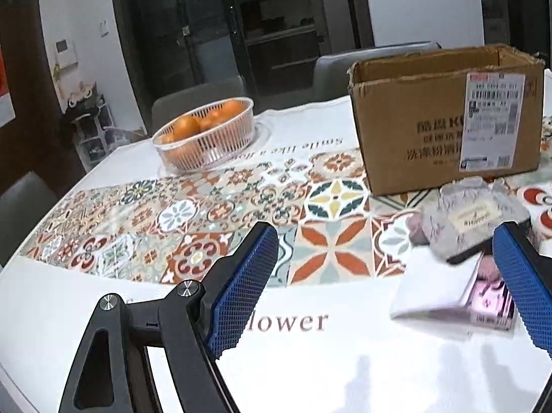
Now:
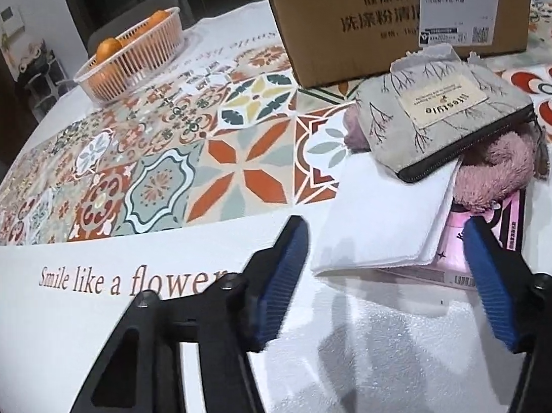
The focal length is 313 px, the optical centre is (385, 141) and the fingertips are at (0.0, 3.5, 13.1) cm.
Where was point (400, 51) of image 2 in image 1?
[446, 176]
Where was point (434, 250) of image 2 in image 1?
[466, 299]
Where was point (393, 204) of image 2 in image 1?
[443, 277]
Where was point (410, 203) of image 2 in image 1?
[453, 276]
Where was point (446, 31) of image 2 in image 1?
[479, 160]
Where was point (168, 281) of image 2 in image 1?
[277, 321]
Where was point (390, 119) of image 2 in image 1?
[442, 228]
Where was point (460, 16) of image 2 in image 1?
[489, 149]
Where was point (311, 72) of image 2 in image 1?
[382, 186]
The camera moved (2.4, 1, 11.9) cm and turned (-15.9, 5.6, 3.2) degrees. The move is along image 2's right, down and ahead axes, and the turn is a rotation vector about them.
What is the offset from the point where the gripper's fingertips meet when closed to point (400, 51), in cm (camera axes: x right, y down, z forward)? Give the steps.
Same point in image 1: (446, 176)
Lens distortion: too large to triangulate
Depth by eye ≈ 27.5 cm
Right of the camera ≈ 1.4 cm
Down from the camera ≈ -8.2 cm
From the fingertips = (right, down, depth) - fingertips = (1.4, -8.2, 27.5) - (0.0, 3.5, 13.1) = (1.4, -11.7, 14.4) cm
If I closed now, would that point be between the fingertips? no
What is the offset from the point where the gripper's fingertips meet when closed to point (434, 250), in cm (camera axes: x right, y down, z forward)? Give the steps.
Same point in image 1: (466, 299)
Lens distortion: too large to triangulate
Depth by eye ≈ 11.5 cm
Right of the camera ≈ 1.9 cm
Down from the camera ≈ 4.2 cm
From the fingertips = (right, down, depth) - fingertips = (1.9, 4.2, 11.5) - (0.0, 3.5, 13.1) = (1.9, 0.7, -1.6) cm
If I closed now, would that point be between the fingertips? yes
